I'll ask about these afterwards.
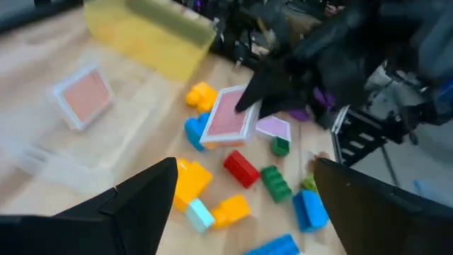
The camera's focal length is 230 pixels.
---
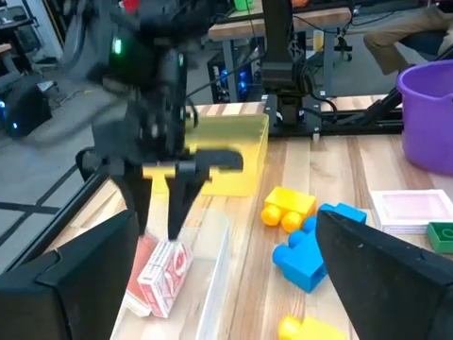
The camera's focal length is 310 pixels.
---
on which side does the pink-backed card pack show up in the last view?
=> right
